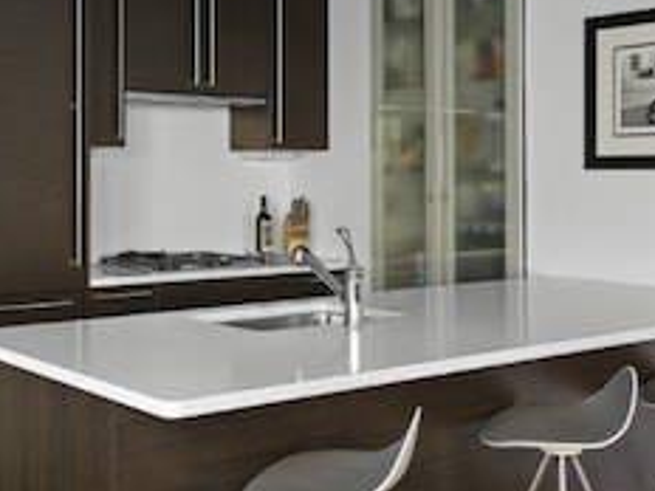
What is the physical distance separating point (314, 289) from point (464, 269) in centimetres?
74

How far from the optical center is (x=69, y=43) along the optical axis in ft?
13.7

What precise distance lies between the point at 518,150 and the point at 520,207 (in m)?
0.22

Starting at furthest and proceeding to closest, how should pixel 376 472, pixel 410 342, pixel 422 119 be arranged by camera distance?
pixel 422 119
pixel 410 342
pixel 376 472

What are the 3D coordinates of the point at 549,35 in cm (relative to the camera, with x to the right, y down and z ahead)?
(85, -81, 423)

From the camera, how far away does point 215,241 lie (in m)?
5.34

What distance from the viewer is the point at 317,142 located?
17.3ft

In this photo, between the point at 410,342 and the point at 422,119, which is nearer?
the point at 410,342

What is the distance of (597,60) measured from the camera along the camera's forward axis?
403cm

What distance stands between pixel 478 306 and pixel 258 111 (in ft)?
7.06

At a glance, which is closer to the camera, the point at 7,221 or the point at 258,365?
the point at 258,365

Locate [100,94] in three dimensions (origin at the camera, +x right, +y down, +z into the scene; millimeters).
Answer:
(-929, -619, 4474)

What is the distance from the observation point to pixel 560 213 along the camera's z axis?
13.8 feet

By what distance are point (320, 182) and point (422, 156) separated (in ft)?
2.38

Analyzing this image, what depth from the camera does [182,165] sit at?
5.18 m

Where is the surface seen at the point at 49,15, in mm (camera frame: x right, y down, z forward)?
(-1050, -870, 4117)

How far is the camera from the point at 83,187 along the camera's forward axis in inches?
167

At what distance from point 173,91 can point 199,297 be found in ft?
2.92

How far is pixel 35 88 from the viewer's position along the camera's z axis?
13.4 feet

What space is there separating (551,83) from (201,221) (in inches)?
73.5

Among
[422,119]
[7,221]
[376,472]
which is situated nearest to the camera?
[376,472]

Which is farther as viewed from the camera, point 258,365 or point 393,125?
point 393,125

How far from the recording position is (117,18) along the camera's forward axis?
4.48 m
